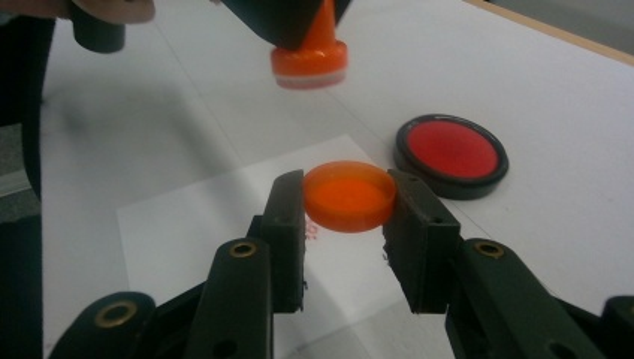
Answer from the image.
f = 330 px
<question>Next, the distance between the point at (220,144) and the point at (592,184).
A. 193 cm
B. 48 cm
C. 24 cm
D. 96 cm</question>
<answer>C</answer>
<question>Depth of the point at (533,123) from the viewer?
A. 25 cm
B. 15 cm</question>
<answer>A</answer>
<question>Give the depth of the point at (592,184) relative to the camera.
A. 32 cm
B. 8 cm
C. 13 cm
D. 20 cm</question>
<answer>D</answer>
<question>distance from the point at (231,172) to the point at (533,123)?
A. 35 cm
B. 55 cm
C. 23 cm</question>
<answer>C</answer>
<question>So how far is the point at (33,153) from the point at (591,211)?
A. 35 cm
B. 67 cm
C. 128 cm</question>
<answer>A</answer>
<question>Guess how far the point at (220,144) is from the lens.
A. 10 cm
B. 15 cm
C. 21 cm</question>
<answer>C</answer>
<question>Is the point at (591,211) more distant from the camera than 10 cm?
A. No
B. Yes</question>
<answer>B</answer>
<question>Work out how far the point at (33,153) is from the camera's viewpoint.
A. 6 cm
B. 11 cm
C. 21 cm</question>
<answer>C</answer>
